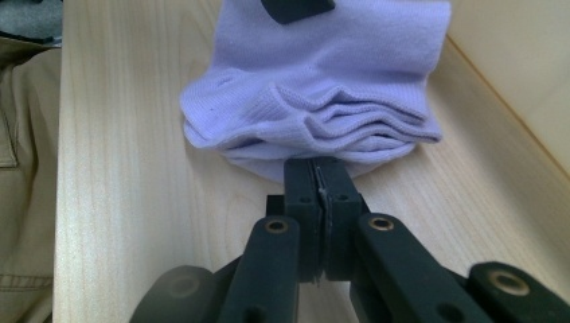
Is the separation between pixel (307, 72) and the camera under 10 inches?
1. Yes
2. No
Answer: 1
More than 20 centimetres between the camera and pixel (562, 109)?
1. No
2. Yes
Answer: 1
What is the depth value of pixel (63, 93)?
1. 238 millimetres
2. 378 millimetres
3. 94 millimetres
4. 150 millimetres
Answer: 4
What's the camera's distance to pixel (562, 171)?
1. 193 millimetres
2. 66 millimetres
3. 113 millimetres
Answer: 3
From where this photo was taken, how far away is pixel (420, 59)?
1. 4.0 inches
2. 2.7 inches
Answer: 1
